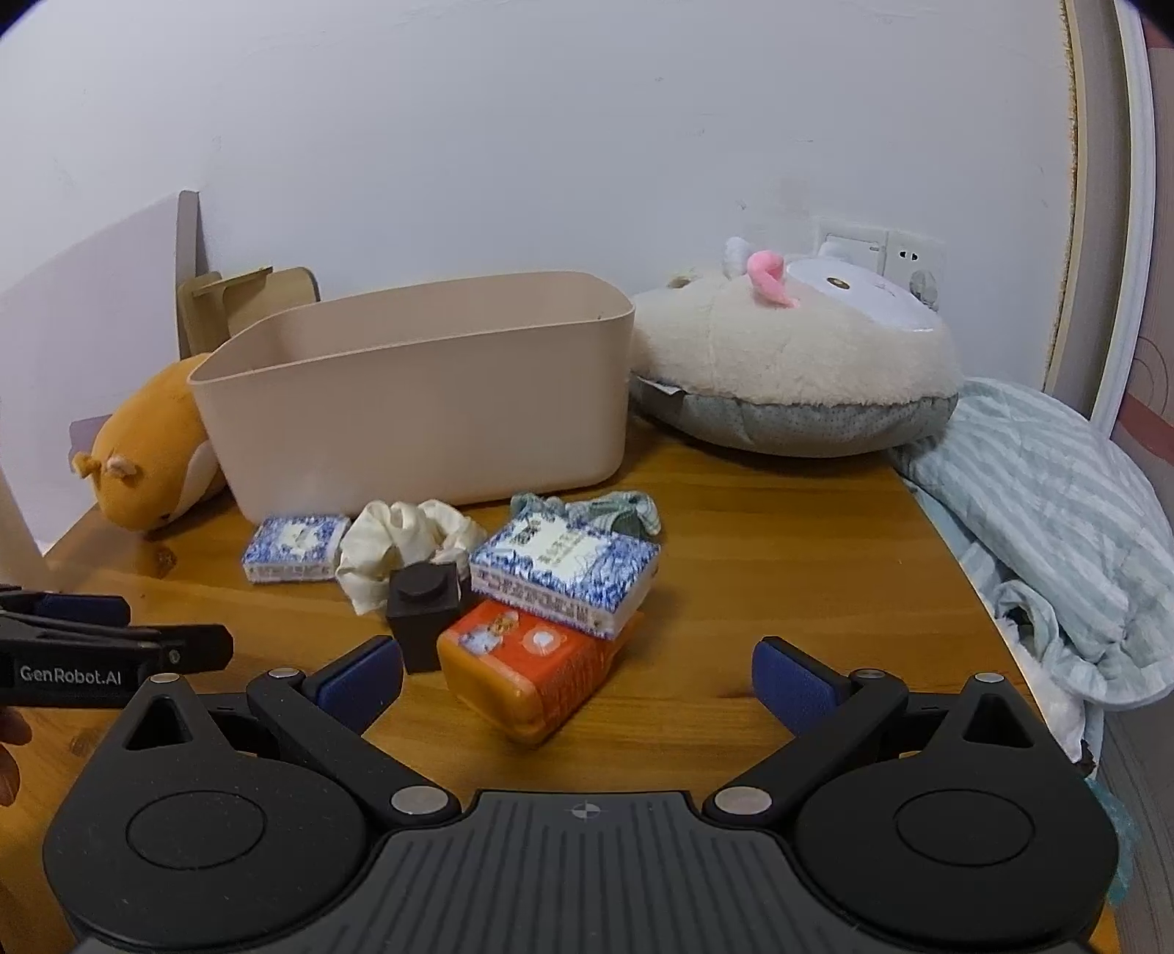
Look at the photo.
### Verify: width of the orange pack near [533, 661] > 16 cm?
Nope

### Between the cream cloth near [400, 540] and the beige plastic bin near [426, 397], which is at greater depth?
The beige plastic bin

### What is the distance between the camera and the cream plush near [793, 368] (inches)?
12.2 in

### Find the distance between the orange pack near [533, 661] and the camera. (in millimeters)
197 mm

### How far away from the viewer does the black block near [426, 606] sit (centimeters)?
22.2 cm

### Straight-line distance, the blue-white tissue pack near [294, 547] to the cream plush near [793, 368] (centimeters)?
31.8 cm

